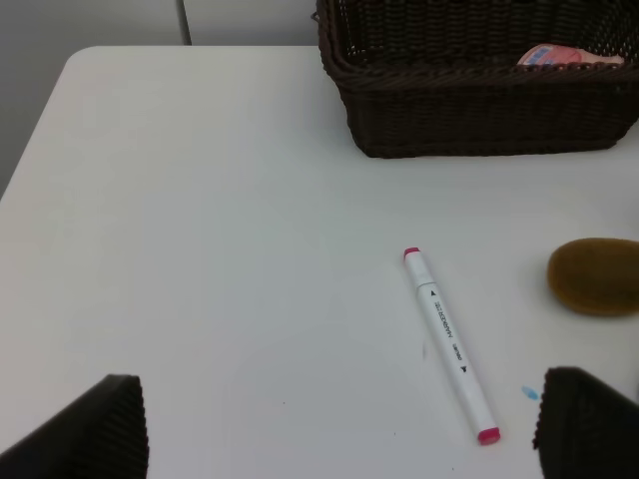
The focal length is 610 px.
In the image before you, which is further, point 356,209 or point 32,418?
point 356,209

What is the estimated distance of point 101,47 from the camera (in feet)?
2.246

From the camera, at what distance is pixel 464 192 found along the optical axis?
52.4 centimetres

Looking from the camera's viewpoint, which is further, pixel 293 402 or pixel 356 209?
pixel 356 209

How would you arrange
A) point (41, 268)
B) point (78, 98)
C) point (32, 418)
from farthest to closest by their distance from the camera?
point (78, 98), point (41, 268), point (32, 418)

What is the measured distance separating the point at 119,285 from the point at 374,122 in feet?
0.800

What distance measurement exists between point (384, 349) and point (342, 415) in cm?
5.6

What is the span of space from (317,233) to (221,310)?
103mm

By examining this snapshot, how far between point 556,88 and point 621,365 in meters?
0.216

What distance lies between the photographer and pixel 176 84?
0.635 meters

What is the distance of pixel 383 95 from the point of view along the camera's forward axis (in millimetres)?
481

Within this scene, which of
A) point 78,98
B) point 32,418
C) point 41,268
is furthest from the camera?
point 78,98

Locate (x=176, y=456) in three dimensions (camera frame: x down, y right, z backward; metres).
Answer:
(0.133, -0.086, -0.370)

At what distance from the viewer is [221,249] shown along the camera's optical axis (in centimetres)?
48.1

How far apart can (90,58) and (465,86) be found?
1.374 feet

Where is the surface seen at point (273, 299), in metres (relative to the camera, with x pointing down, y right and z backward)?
(0.047, -0.033, -0.447)

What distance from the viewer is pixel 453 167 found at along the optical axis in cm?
54.6

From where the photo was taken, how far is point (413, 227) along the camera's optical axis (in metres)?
0.496

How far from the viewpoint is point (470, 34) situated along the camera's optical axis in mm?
656

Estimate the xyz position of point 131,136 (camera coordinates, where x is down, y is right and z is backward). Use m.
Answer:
(-0.094, -0.177, -0.577)

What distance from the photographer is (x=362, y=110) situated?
499 millimetres

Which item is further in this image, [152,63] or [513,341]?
[152,63]

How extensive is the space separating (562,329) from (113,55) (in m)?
0.534
